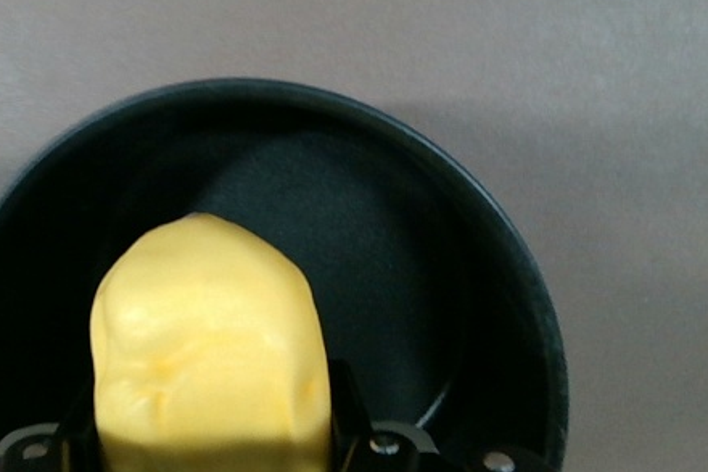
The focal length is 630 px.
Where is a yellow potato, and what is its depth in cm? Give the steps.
Pixel: (213, 377)
Endpoints: (95, 380), (329, 380)
Span in pixels = 329 - 95 = 234 px
Actual span ≈ 4.8 cm
Distance from the camera = focal length * actual span / span in pixels = 630 * 4.8 / 234 = 12.9 cm
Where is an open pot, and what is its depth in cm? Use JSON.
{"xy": [422, 240], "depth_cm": 22.8}
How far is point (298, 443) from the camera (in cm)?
12.1
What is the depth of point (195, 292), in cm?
13.0
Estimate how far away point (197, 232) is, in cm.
14.3
